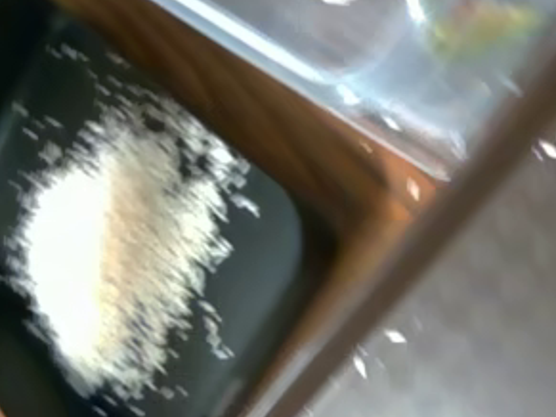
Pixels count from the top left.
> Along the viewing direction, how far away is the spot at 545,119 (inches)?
9.2 in
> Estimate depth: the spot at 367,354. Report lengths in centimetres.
26.4 cm
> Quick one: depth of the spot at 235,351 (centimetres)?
30.1 cm
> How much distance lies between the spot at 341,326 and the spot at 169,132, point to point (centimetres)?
14.3 cm
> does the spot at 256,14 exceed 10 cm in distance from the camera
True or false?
true
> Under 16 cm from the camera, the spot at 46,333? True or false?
false
